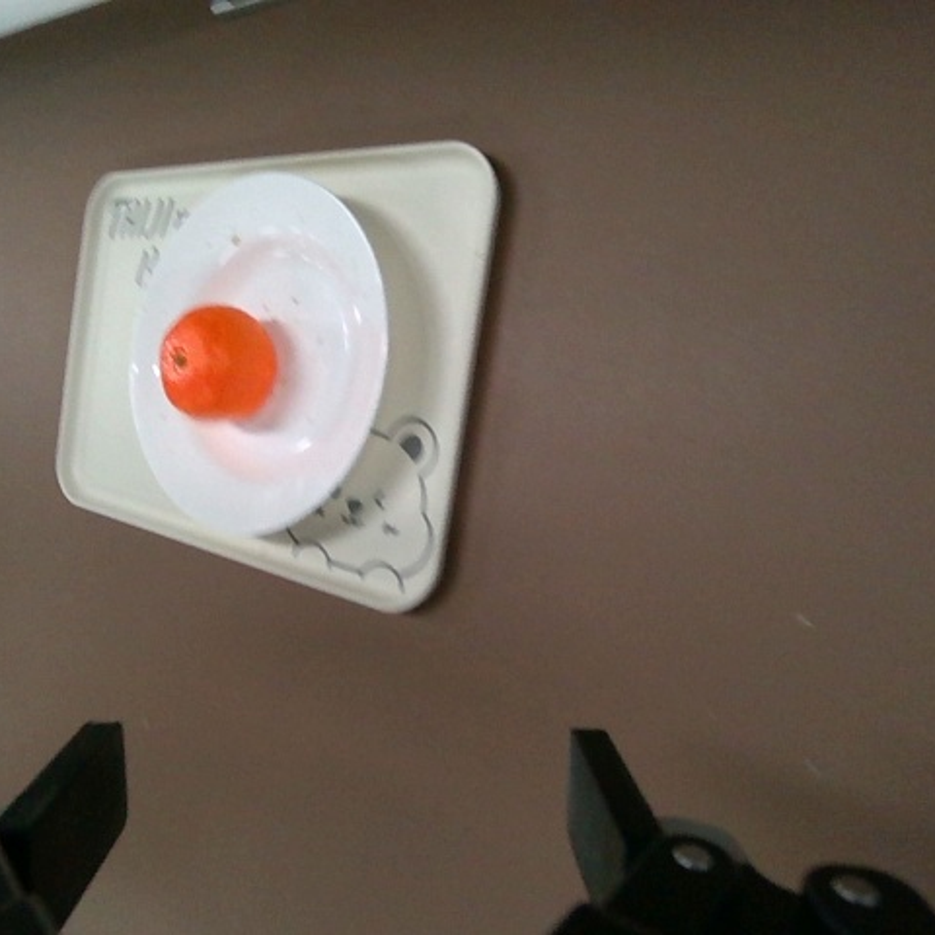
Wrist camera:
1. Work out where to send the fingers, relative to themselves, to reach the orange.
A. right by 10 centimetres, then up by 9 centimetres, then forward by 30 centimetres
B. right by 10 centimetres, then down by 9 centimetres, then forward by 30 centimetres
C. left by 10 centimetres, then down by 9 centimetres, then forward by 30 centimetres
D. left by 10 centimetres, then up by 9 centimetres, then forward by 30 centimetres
D. left by 10 centimetres, then up by 9 centimetres, then forward by 30 centimetres
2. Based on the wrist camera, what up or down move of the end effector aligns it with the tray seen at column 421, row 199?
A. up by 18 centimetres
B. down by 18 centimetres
A. up by 18 centimetres
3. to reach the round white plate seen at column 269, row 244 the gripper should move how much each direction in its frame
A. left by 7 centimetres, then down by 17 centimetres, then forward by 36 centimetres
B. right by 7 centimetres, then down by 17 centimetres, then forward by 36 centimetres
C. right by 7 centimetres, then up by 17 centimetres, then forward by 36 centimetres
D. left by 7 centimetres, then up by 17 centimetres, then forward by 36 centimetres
D. left by 7 centimetres, then up by 17 centimetres, then forward by 36 centimetres
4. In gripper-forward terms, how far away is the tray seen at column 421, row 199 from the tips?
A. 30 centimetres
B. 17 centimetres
A. 30 centimetres
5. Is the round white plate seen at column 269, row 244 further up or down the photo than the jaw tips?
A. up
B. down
A. up
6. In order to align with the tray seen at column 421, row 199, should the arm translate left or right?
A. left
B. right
B. right
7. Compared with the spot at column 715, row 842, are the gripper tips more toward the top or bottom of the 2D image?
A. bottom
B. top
B. top
